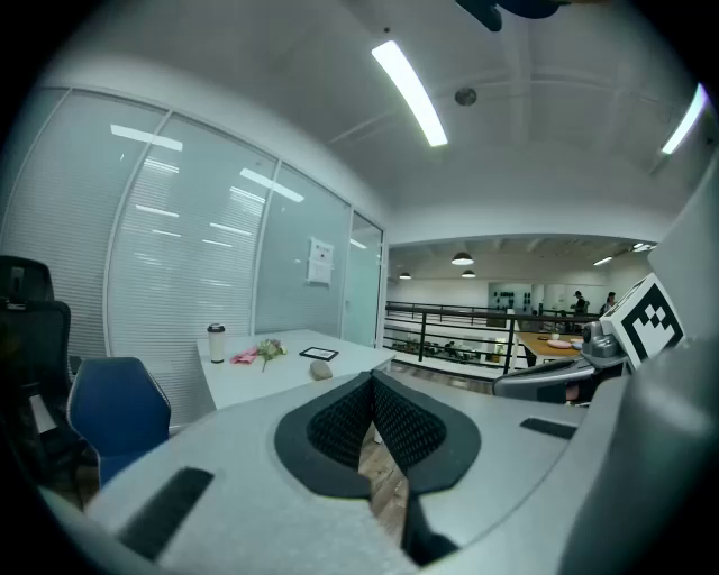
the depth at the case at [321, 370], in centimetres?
69.3 centimetres

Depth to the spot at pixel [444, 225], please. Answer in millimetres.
2471 millimetres

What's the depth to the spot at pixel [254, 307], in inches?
49.0 inches

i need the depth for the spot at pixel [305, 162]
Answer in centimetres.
153.8 centimetres

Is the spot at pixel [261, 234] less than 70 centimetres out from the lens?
no

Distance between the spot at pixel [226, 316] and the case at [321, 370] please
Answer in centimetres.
93.8 centimetres

